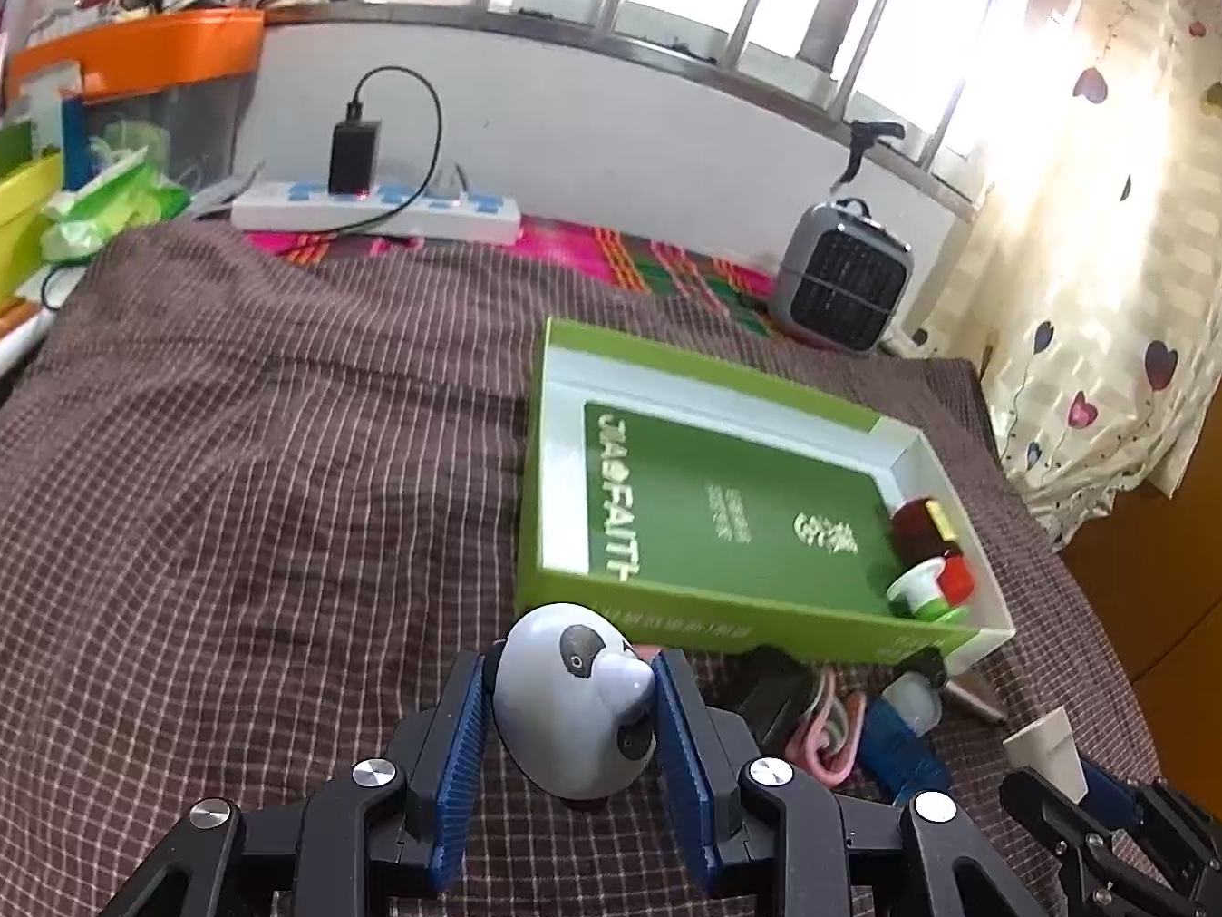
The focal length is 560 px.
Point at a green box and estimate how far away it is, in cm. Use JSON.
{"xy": [701, 500], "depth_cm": 24.9}
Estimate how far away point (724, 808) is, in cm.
7.1
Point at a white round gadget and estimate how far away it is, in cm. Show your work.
Location: (569, 688)
Edge pixels: (511, 756), (632, 652)
Span in the image = √((632 − 511)² + (756 − 652)²) = 160 px
Physical span ≈ 3.3 cm
Depth = focal length × physical span ÷ span in the image = 560 × 3.3 ÷ 160 = 11.6 cm
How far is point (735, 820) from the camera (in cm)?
7.1
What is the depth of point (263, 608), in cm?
16.5
